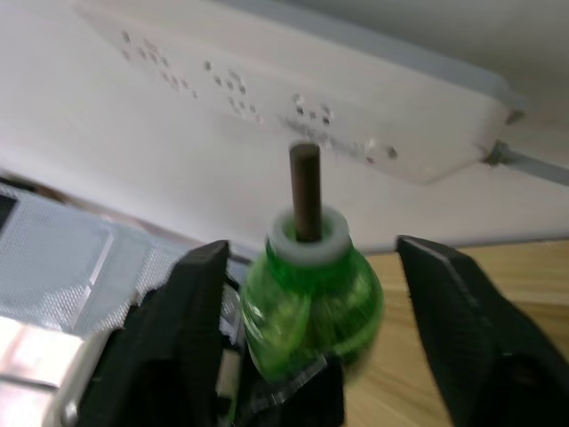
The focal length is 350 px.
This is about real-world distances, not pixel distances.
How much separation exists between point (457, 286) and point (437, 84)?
7.6 centimetres

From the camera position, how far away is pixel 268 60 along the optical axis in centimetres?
13.0

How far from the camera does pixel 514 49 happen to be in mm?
143

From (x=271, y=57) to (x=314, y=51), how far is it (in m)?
0.016

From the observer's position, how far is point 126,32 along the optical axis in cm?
14.7

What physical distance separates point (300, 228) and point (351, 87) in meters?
0.058

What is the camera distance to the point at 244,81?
14.9cm

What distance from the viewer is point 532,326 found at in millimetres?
64

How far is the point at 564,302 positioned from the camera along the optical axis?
277mm

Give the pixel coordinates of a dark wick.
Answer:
[304, 191]

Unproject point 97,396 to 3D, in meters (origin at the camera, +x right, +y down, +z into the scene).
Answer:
(-0.034, 0.032, 0.062)

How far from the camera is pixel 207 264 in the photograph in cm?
8.3

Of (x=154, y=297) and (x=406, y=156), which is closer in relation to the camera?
(x=154, y=297)

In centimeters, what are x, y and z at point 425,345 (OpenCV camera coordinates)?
(3.6, 3.3, 8.7)

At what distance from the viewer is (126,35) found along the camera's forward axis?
0.149 m

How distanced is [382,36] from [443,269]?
89 millimetres
